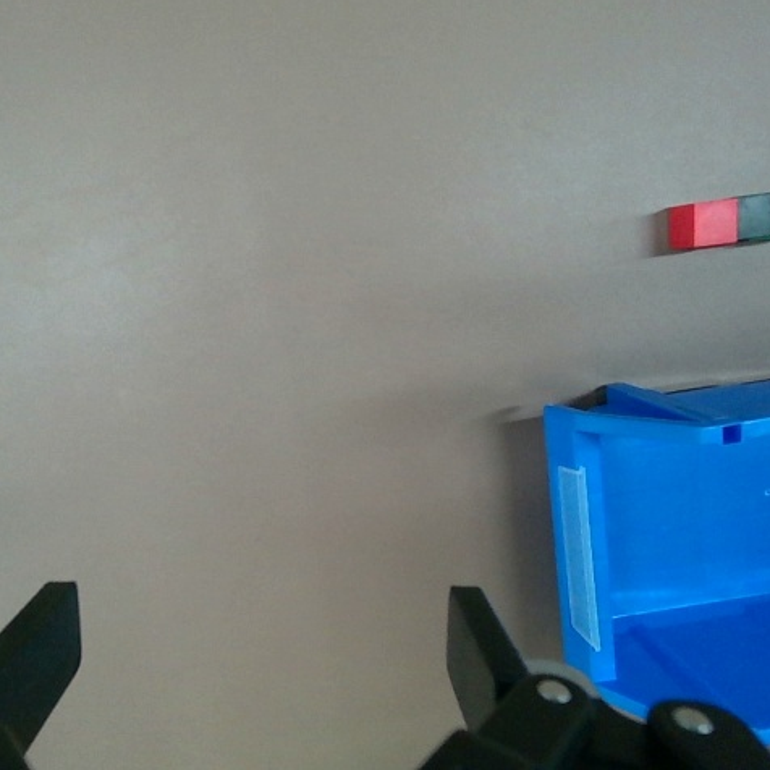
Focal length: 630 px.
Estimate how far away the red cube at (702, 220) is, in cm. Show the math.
Real span ≈ 3.6 cm
Opposite edges: (700, 202), (706, 247)
Span in pixels = √((706 − 700)² + (247 − 202)²) = 45 px
Depth = focal length × real span ÷ span in pixels = 630 × 3.6 ÷ 45 = 50.4 cm
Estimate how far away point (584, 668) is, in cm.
53.5
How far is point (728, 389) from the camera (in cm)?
52.5
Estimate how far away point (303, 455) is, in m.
0.557
